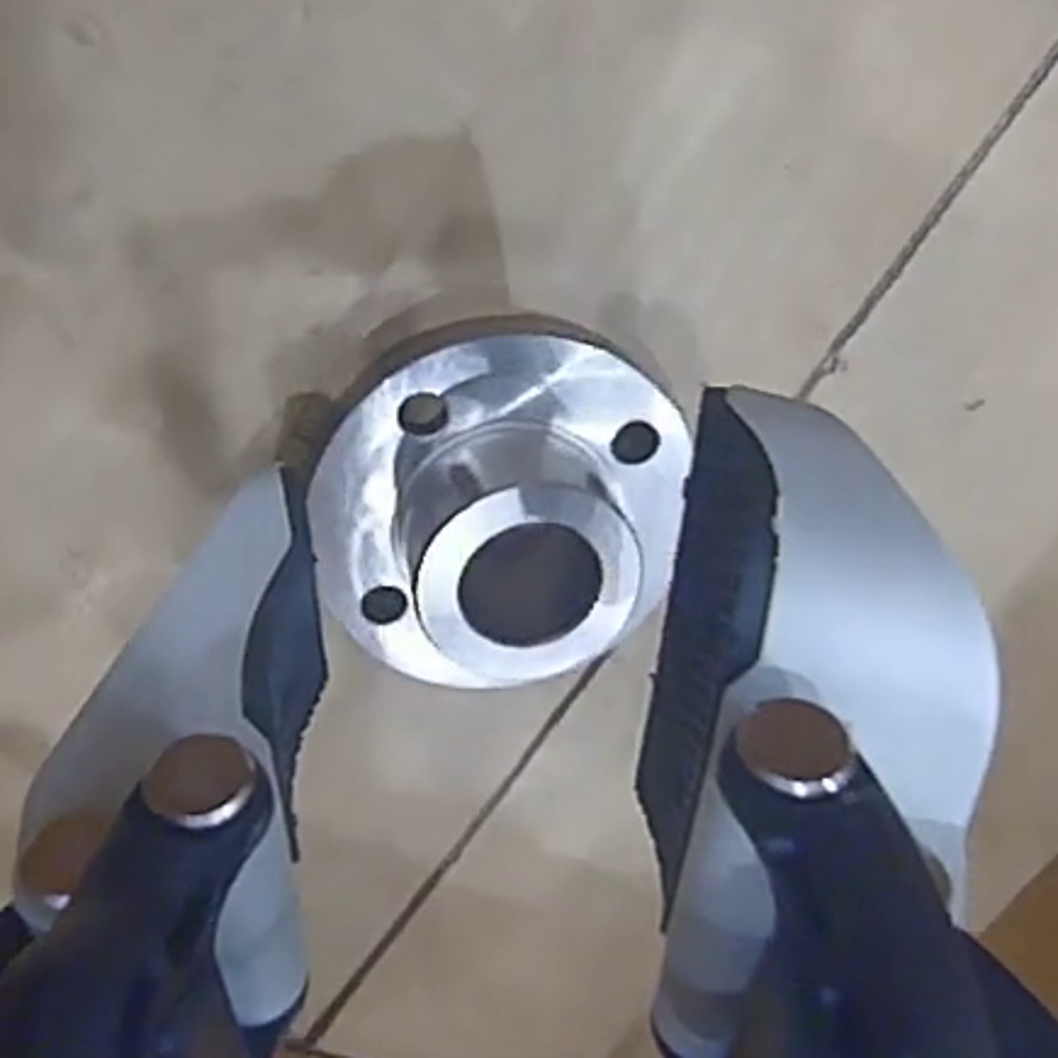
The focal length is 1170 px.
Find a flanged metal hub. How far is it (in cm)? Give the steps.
Pixel: (497, 458)
Endpoints: (499, 322), (499, 687)
Size in the image = 687 - 322 = 365 px
Real size ~ 4.7 cm
Distance from the camera = focal length * real size / size in the image = 1170 * 4.7 / 365 = 15.1 cm
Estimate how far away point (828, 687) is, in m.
0.098
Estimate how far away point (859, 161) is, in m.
0.151
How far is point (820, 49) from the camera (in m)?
0.142
